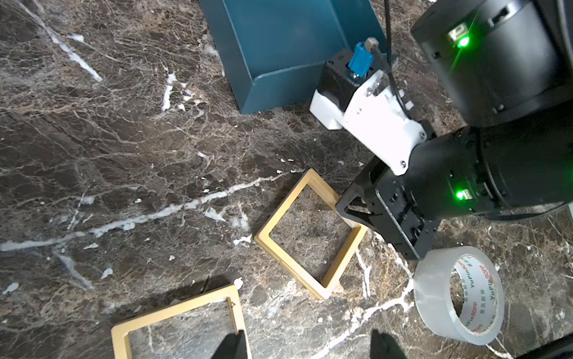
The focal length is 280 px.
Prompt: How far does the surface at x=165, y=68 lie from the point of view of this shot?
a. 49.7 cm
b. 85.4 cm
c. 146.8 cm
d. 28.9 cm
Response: d

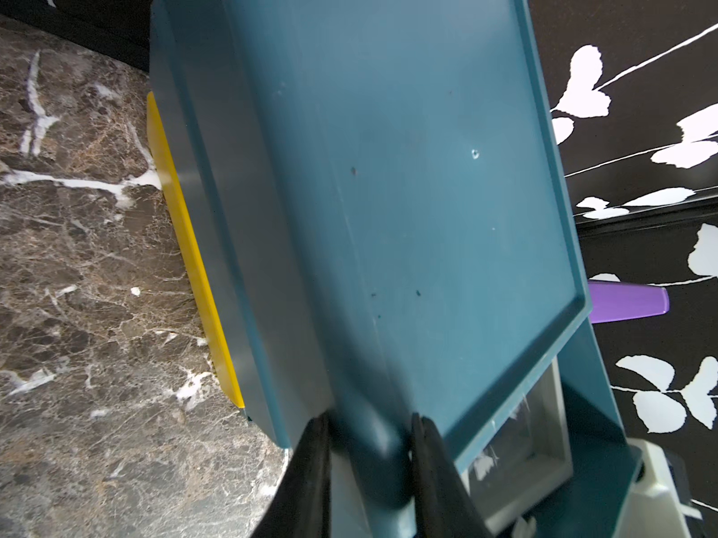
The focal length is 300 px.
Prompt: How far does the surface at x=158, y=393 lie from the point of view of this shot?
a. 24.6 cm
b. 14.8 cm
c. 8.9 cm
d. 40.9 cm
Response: a

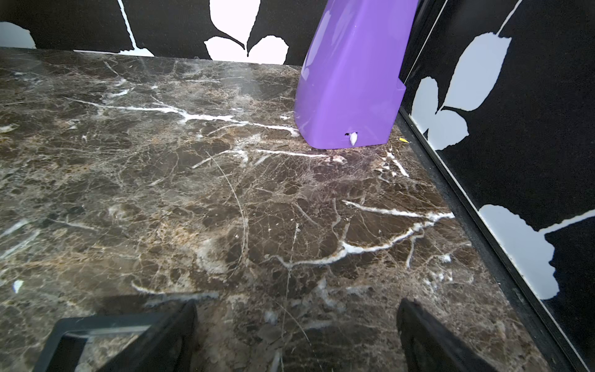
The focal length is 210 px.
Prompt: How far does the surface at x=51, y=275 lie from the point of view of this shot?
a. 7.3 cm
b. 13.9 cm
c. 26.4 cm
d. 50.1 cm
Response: b

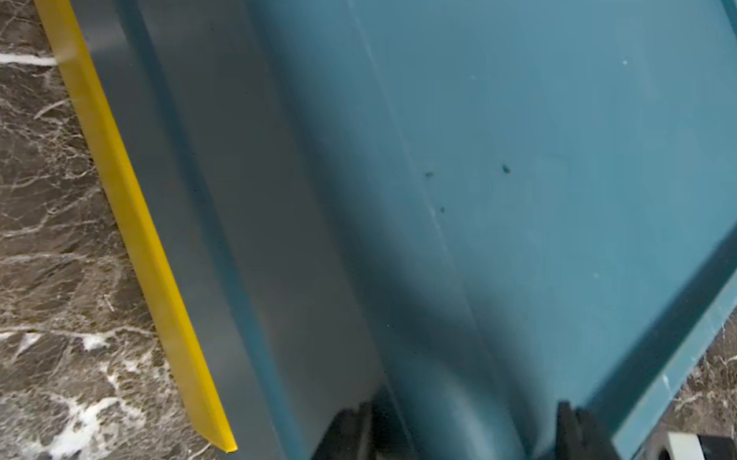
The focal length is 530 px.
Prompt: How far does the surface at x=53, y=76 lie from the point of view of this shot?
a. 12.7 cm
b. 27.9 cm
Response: b

